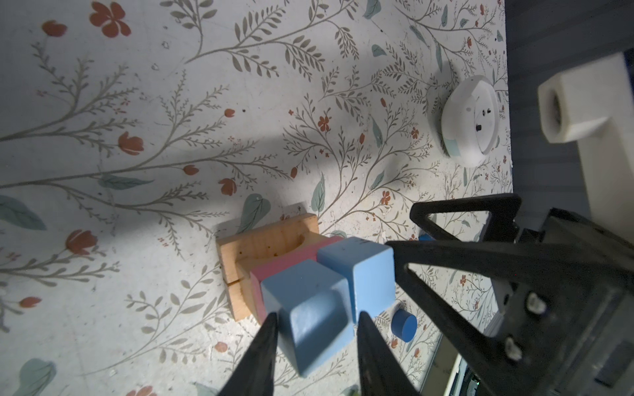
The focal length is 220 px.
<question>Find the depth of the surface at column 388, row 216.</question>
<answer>10.0 in</answer>
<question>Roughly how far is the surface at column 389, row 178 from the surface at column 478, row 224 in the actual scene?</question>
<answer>10.0 in</answer>
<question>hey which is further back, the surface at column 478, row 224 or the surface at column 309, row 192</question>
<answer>The surface at column 478, row 224</answer>
